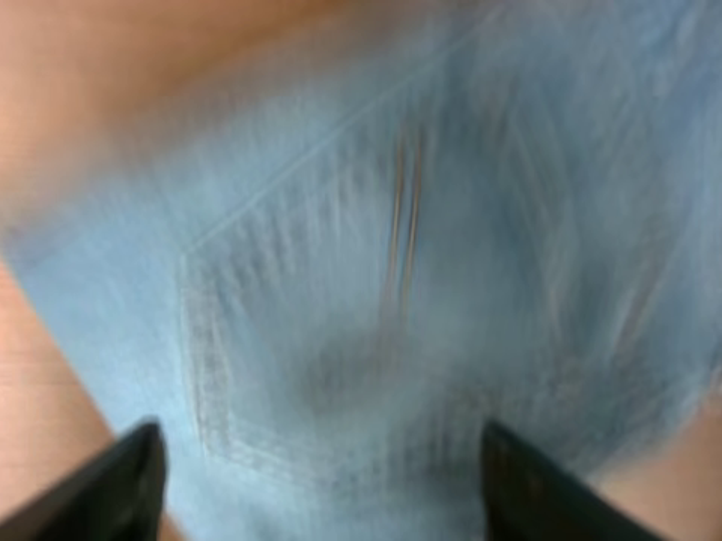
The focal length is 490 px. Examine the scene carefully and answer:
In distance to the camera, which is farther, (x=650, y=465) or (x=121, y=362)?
(x=650, y=465)

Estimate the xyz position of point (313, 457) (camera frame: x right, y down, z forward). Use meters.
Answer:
(-0.024, 0.093, 0.240)

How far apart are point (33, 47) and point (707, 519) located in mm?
510

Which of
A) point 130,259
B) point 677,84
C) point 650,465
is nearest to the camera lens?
point 130,259

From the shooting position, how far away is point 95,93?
0.503ft

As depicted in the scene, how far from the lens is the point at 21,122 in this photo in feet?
0.49

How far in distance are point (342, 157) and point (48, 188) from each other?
0.340 feet

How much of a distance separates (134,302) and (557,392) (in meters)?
0.23

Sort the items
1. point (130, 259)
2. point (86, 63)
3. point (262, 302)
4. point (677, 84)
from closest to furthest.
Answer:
point (86, 63) → point (130, 259) → point (262, 302) → point (677, 84)

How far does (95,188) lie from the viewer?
163mm

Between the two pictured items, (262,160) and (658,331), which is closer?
(262,160)

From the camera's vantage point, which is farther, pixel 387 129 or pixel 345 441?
pixel 345 441

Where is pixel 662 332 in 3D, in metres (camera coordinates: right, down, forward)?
(0.172, 0.036, 0.290)

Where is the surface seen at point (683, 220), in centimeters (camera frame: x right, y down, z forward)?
(16.6, -2.6, 26.2)

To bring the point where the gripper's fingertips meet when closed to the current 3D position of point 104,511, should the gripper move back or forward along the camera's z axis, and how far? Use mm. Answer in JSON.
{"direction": "back", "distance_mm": 28}

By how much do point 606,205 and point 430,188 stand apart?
0.10m

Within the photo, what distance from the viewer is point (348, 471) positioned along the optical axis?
0.819ft

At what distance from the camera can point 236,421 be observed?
0.714 ft

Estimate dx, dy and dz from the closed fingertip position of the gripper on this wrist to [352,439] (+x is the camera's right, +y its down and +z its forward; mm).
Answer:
(3, 50, 148)

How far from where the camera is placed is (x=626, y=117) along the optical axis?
0.22m

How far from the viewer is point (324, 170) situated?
18.4 cm

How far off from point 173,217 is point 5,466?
0.420ft

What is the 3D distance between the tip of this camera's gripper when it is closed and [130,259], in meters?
0.12

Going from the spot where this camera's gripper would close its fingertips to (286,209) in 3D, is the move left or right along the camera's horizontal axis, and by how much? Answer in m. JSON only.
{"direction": "left", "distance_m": 0.021}

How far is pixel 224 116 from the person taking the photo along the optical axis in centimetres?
16.8

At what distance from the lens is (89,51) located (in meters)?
0.15

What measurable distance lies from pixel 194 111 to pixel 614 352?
252 millimetres
